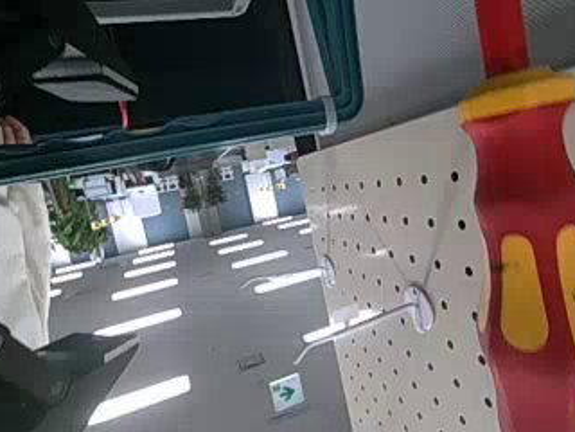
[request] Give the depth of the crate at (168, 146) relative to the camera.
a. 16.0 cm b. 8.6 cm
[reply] a.
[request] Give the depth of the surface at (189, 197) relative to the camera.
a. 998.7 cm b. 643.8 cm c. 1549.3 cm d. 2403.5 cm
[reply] b.
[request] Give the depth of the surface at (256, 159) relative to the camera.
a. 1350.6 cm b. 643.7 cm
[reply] b.
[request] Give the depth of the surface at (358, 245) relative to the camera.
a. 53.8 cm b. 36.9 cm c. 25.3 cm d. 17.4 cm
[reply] b.
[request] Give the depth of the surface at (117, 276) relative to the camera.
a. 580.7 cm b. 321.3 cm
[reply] a.
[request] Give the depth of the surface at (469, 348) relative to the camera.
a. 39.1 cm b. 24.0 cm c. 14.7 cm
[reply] b.
